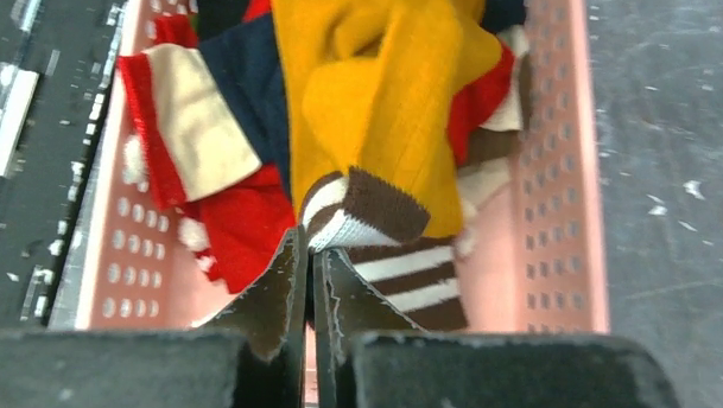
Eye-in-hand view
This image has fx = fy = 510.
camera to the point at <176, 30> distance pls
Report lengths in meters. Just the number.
0.253
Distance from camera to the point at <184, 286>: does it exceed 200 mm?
yep
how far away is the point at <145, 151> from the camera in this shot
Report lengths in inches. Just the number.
8.8
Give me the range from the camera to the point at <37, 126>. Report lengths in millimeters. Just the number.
302
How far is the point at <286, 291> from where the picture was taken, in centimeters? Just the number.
9.6
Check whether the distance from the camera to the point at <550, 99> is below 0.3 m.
yep
